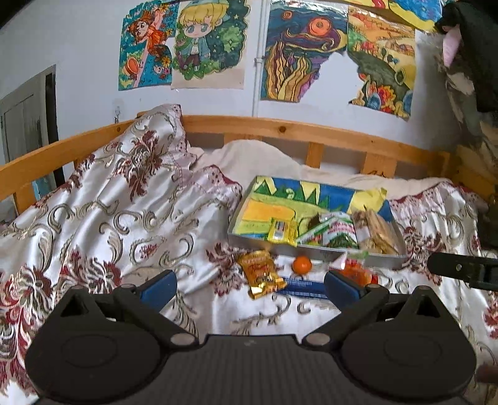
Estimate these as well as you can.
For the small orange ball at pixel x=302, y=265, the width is 3.5 centimetres.
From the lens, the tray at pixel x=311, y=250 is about 39.7 centimetres away.
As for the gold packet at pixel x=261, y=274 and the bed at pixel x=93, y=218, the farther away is the gold packet.
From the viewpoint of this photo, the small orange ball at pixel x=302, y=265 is 38.3 centimetres away.
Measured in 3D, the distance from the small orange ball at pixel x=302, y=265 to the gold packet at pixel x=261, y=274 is 7.4 centimetres.
